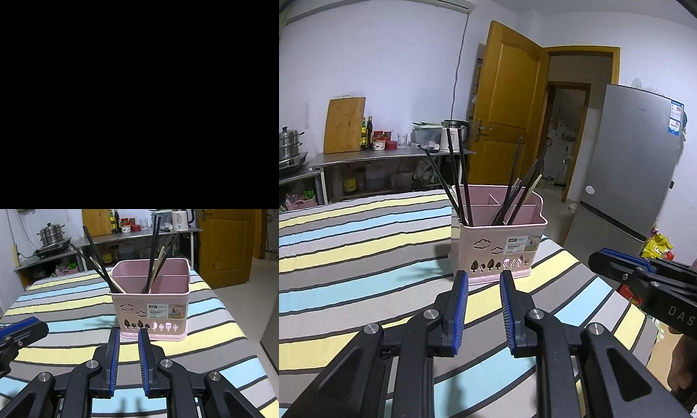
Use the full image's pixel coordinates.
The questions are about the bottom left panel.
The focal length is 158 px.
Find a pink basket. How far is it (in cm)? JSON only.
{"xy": [151, 309], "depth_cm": 27.8}
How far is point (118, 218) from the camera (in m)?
1.534
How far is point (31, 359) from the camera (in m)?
0.297
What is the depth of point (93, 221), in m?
1.529
